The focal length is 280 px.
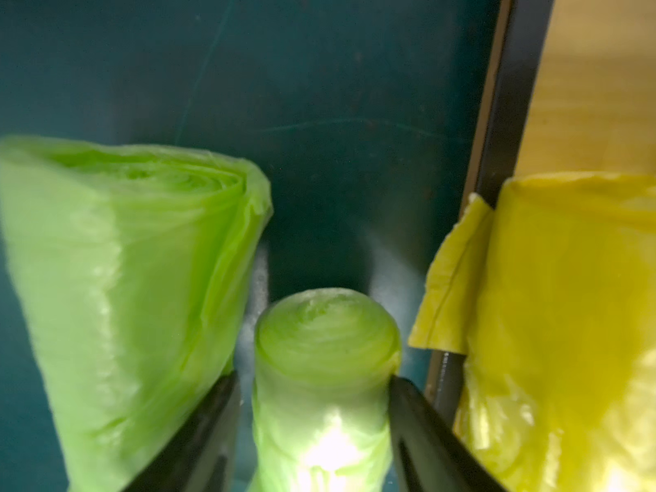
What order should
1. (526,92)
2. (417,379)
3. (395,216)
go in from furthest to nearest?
(417,379)
(395,216)
(526,92)

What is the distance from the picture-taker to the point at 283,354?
87mm

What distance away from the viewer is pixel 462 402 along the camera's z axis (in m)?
0.116

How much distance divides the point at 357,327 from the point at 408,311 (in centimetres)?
4.2

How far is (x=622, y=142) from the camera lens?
0.096 m

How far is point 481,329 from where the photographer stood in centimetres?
9.0

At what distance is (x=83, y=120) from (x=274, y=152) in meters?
0.064

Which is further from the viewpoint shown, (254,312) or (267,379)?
(254,312)

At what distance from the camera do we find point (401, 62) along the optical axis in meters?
0.091

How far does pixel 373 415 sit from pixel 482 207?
6.9 cm

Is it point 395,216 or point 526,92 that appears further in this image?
point 395,216

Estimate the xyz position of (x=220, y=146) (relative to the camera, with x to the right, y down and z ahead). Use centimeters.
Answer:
(-3.8, -3.3, 9.5)

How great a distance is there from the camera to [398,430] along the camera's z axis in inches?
3.55

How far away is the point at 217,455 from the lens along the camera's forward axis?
0.079 metres

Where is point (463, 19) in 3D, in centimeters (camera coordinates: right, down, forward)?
(4.3, -6.8, 8.8)

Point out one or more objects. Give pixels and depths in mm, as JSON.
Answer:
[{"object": "green roll", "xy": [327, 341], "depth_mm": 89}]

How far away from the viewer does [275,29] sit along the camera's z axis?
0.084 metres

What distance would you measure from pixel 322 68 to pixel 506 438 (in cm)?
12.3
